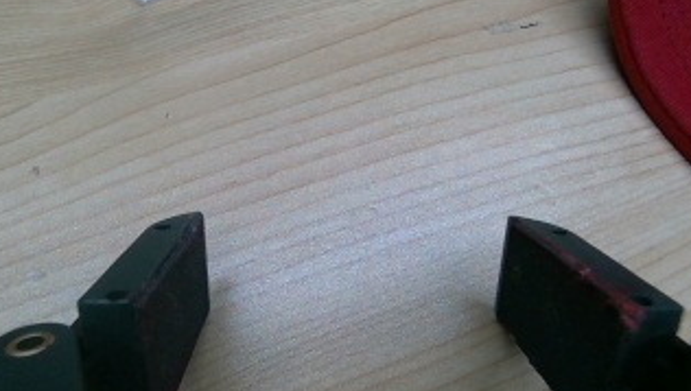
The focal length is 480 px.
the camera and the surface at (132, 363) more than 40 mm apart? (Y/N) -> Y
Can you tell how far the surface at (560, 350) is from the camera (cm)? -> Around 9.6 cm.
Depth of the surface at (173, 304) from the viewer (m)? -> Its depth is about 0.084 m.
